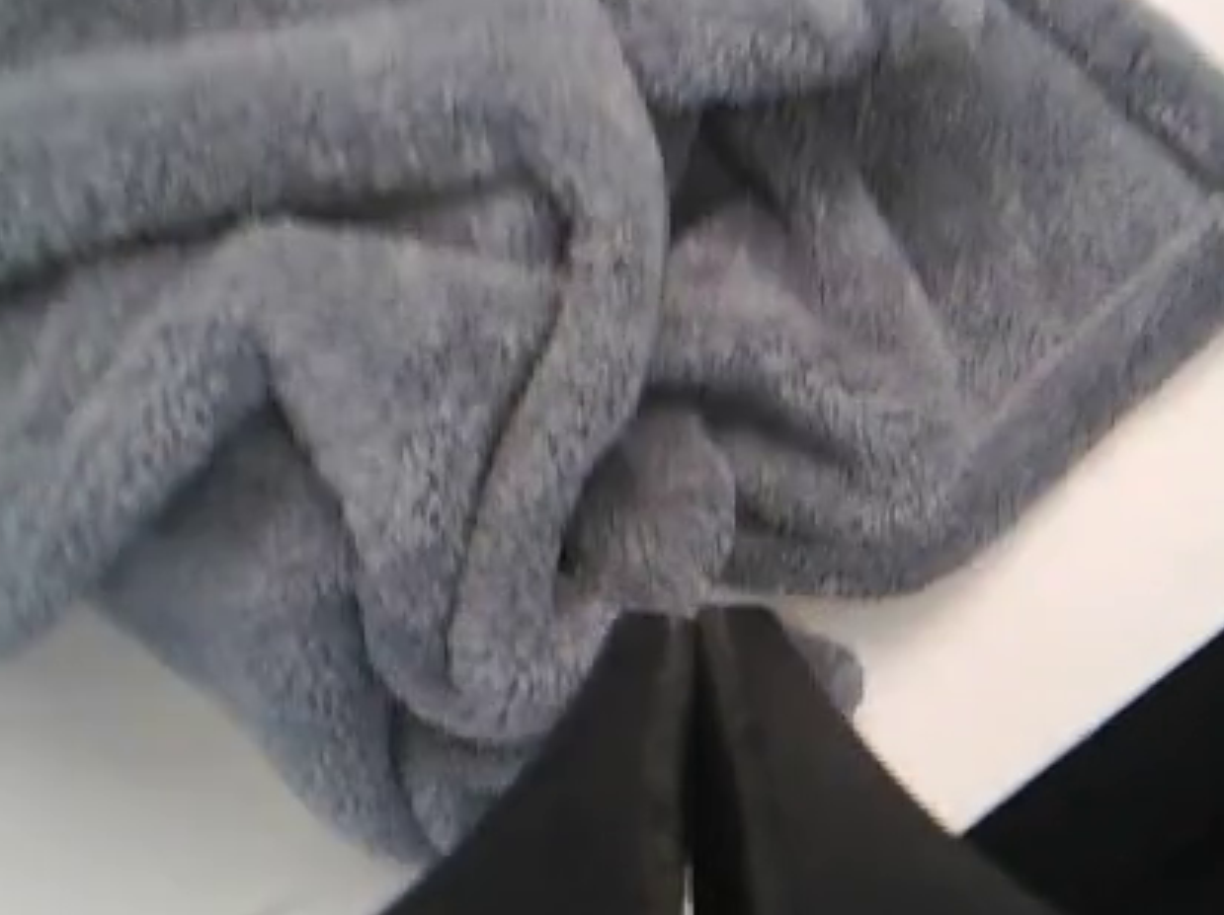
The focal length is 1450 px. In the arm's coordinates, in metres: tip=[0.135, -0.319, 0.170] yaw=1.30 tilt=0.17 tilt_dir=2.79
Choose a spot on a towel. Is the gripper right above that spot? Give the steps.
Towel: pixel (425, 247)
Spot straight below the gripper: (680, 396)
Gap right in the image ≈ -0.037 m
Gap up in the image ≈ 0.033 m
Image right, in the arm's axes = (cos(yaw), sin(yaw)) = (cos(1.30), sin(1.30)) = (0.267, 0.964)
Image up, in the arm's axes = (-sin(yaw), cos(yaw)) = (-0.964, 0.267)
Move = gap right × image right + gap up × image up = -0.037 × (0.267, 0.964) + 0.033 × (-0.964, 0.267) = (-0.042, -0.027) m
Goal = tip + move = (0.135, -0.319) + (-0.042, -0.027) = (0.093, -0.346) m
Length of the move = √((-0.042)² + (-0.027)²) = 0.050 m
Lined up (within 0.02 m)? 0.050 ≥ 0.02, so no
